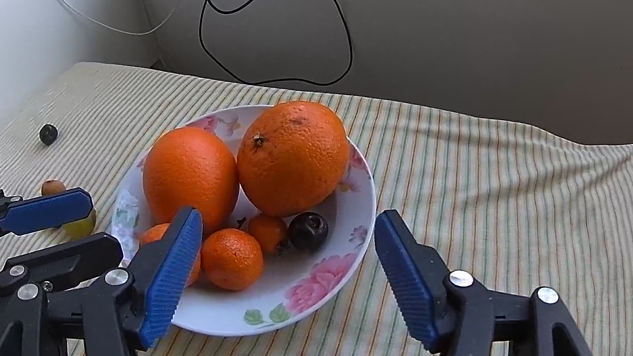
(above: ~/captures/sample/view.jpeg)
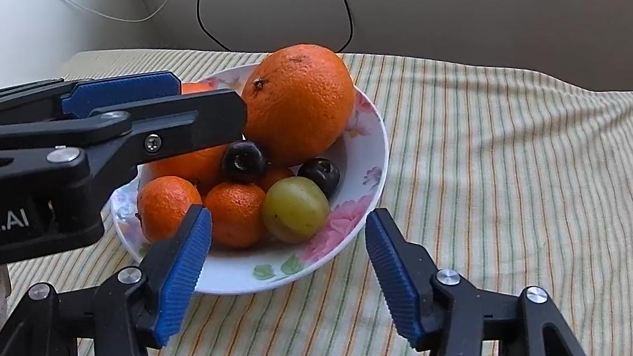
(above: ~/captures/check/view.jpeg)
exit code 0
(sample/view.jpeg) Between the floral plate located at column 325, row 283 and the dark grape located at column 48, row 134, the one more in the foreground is the floral plate.
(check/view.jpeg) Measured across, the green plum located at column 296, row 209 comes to 31 millimeters.
